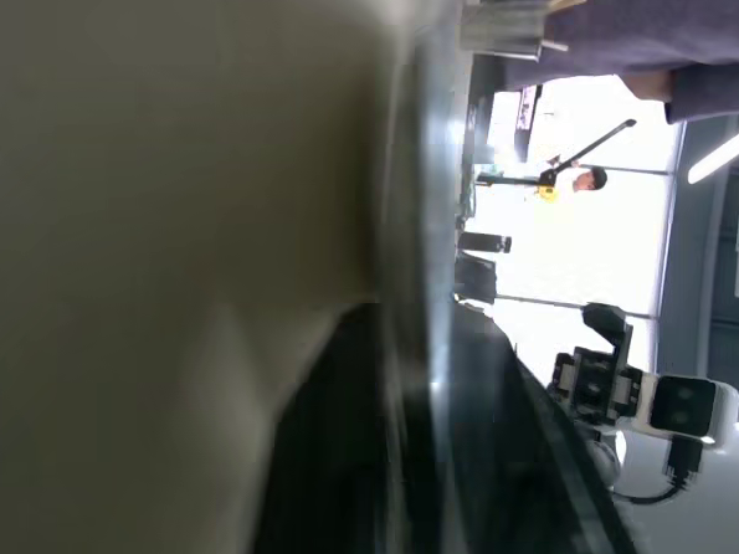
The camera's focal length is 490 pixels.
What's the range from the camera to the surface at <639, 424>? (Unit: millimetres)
369 mm
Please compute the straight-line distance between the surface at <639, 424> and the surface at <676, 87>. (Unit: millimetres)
855 mm
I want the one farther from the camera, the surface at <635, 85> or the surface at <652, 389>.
The surface at <635, 85>
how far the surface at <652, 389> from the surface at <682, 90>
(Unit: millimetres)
829 mm
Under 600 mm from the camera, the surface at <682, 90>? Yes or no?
No
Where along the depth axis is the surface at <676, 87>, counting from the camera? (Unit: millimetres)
951 mm
